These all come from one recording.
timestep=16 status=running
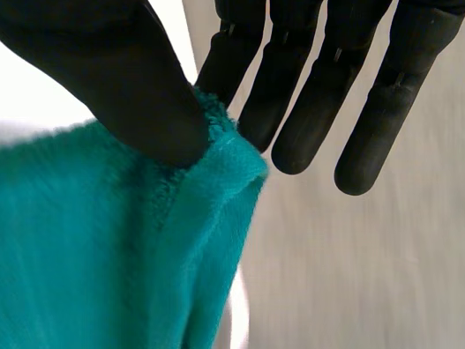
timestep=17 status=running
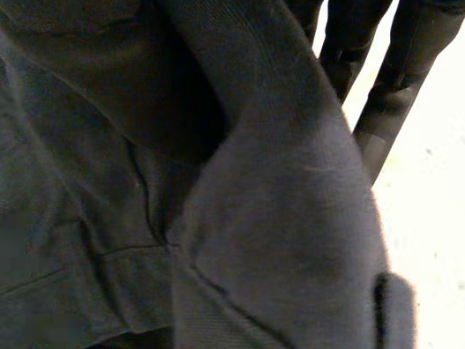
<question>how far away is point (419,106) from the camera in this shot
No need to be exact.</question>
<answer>51 cm</answer>
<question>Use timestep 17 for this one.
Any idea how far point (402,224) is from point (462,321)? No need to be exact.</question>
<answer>15 cm</answer>
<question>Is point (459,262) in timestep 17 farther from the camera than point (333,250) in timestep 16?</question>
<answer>no</answer>
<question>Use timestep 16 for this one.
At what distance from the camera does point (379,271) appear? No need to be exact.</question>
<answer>60 cm</answer>
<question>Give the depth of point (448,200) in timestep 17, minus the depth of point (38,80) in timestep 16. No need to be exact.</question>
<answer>18 cm</answer>
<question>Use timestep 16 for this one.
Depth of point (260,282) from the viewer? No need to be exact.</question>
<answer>67 cm</answer>
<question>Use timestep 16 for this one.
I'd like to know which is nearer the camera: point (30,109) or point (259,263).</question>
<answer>point (30,109)</answer>
